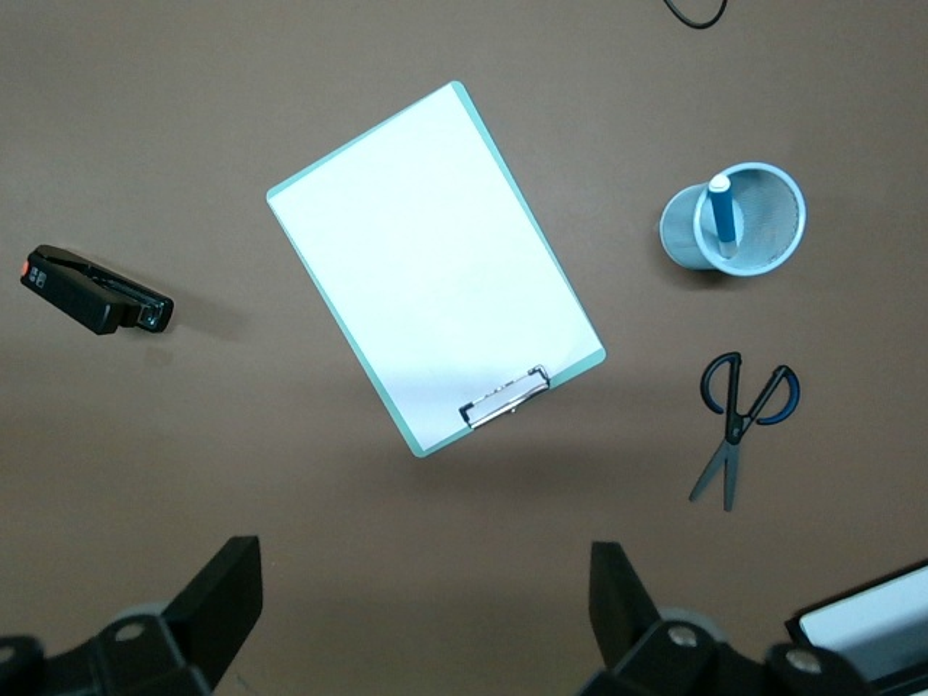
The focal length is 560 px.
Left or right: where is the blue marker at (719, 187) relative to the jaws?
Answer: Right
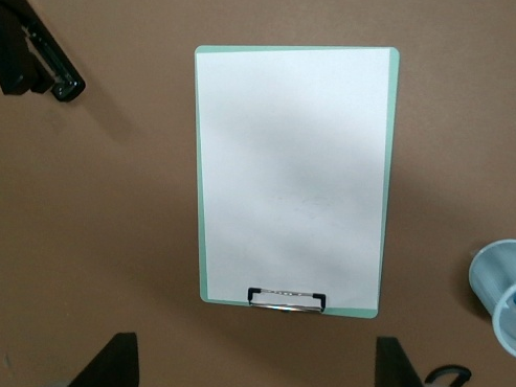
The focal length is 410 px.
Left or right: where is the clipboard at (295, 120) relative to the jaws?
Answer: Right
